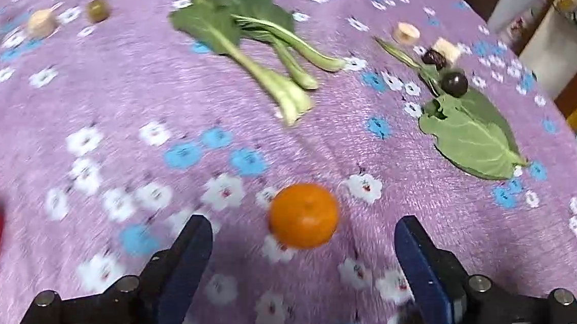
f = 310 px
Looking at the gripper camera image, is the orange mandarin wider than 80 mm? Answer yes or no.
=> no
Against the orange mandarin, is the purple flowered cloth at x=152, y=99 positioned right or left in this shot?
=> left
To bring the orange mandarin over to the purple flowered cloth at x=152, y=99, does the robot need to move it down or up in the image?
=> up
